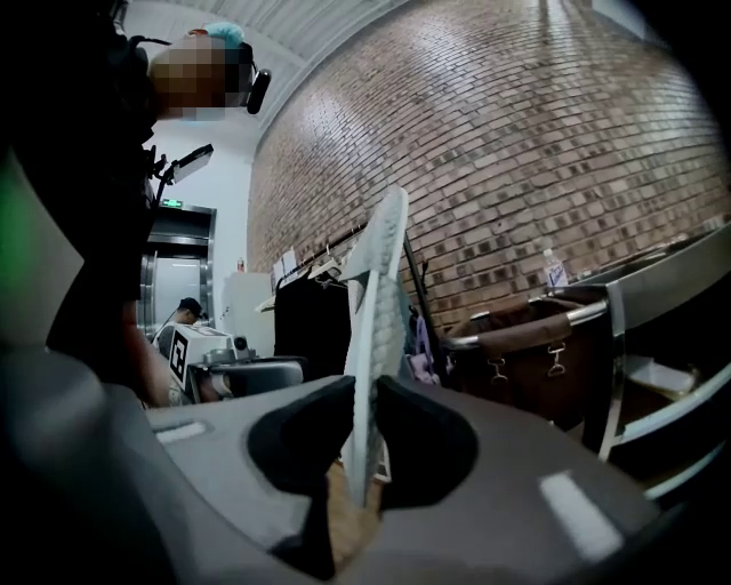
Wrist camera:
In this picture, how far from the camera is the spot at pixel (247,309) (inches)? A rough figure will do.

59 inches

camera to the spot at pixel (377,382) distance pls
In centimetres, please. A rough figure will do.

10 centimetres

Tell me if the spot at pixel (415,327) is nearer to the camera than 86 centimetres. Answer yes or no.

Yes

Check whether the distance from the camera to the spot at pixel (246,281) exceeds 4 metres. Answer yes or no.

No

